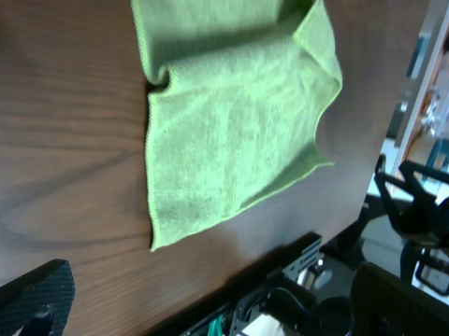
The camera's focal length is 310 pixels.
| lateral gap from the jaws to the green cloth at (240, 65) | 1 inch right |
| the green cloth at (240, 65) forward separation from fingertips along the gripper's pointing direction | 7 inches |
